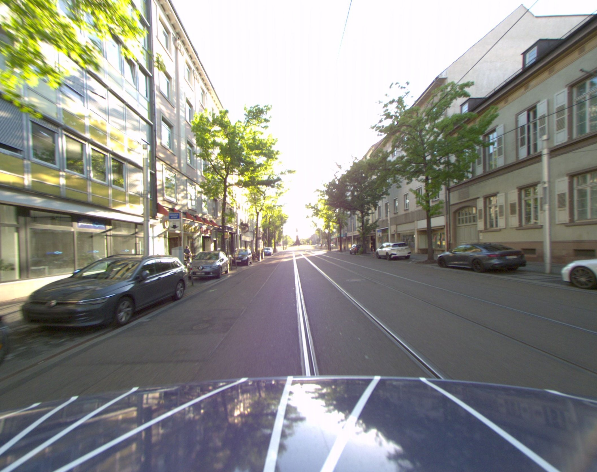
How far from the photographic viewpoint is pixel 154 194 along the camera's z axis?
1632 centimetres

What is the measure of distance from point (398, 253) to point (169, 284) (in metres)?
20.4

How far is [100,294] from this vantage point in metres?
5.12

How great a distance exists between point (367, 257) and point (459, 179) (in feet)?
47.9

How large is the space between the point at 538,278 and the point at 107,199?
19481 millimetres

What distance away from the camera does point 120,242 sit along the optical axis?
1610 cm

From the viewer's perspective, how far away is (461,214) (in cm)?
2267

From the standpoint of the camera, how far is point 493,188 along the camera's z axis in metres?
18.6

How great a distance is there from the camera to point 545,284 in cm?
974

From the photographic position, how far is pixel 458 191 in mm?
22395

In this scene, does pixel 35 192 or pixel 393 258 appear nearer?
pixel 35 192

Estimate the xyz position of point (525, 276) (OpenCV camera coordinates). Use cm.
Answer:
(1012, 182, 1179)

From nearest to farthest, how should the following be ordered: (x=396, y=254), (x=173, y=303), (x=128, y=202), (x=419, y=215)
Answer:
(x=173, y=303) → (x=128, y=202) → (x=396, y=254) → (x=419, y=215)

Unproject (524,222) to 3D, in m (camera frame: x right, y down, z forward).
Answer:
(13.90, -0.80, 16.41)

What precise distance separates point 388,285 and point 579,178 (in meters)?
12.0

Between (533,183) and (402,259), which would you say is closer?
(533,183)

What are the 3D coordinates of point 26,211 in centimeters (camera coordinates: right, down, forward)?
(-925, -83, 851)

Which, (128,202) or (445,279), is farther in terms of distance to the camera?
(128,202)

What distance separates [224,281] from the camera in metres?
13.2

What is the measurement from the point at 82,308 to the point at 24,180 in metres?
7.01

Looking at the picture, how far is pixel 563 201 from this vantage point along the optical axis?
13.9m

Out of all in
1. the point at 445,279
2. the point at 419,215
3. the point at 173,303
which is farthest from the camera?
the point at 419,215

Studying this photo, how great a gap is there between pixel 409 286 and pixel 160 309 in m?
8.54
